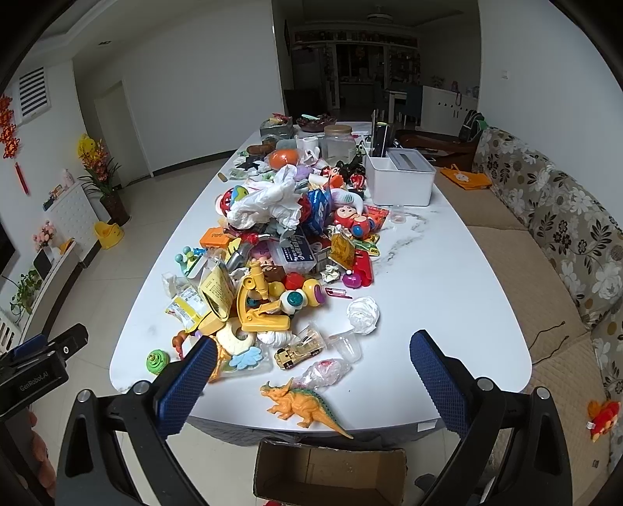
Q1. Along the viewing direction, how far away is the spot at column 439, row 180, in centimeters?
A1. It's about 145.4 centimeters away.

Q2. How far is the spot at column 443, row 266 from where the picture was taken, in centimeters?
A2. The camera is 43.5 centimeters from the spot at column 443, row 266.

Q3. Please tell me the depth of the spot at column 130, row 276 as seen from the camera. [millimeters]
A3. 1567 millimeters, roughly.

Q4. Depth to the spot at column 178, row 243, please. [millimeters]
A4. Around 561 millimeters.

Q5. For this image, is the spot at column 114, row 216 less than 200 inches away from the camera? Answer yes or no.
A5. Yes.

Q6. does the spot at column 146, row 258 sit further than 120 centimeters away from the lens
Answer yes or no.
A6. Yes.

